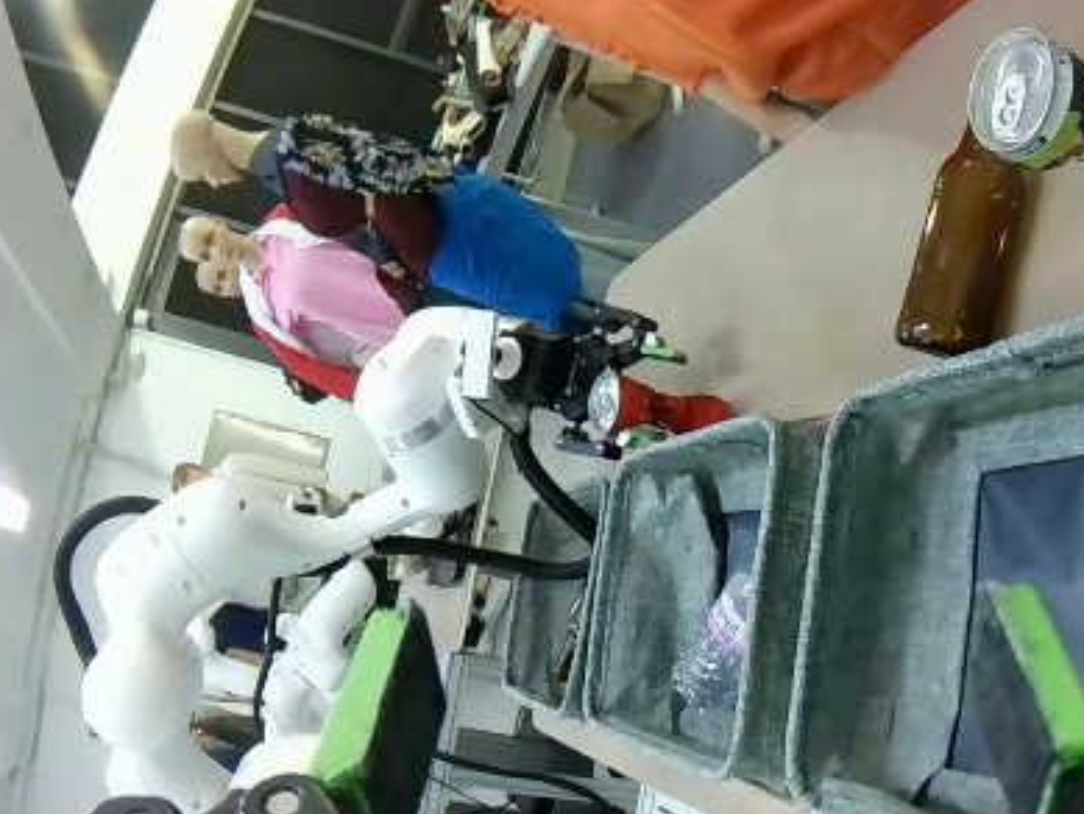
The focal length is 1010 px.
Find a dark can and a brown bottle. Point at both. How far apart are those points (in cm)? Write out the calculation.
Dark can: pixel (1046, 110), depth ≈ 38.9 cm
Brown bottle: pixel (971, 232), depth ≈ 55.9 cm
Offset in the image plane ≈ 3.5 cm
Depth offset = 55.9 − 38.9 = 17.0 cm
Distance = √(offset in the image plane² + depth offset²) = √(3.5² + 17.0²) = 17.4 cm
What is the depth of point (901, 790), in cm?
49.5
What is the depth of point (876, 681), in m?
0.527
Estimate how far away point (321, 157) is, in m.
2.231
